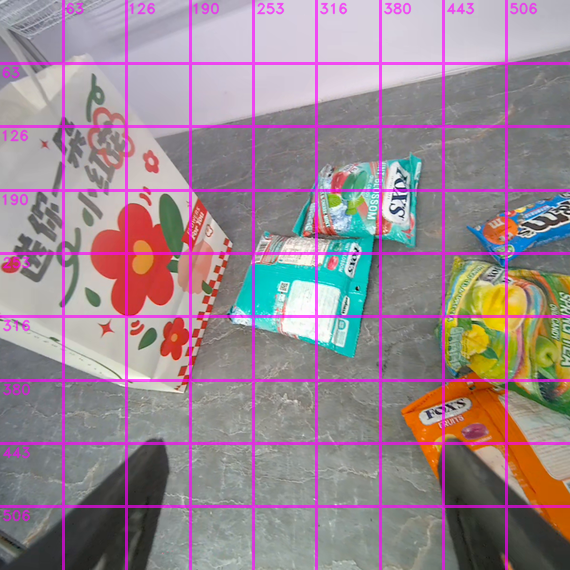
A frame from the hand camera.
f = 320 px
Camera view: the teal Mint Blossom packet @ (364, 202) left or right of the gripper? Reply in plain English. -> The lateral correction needed for the teal Mint Blossom packet @ (364, 202) is to the right.
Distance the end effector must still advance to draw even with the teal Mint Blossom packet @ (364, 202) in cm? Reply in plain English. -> The fingertips would draw even with the teal Mint Blossom packet @ (364, 202) after a forward move of 32.7 centimetres.
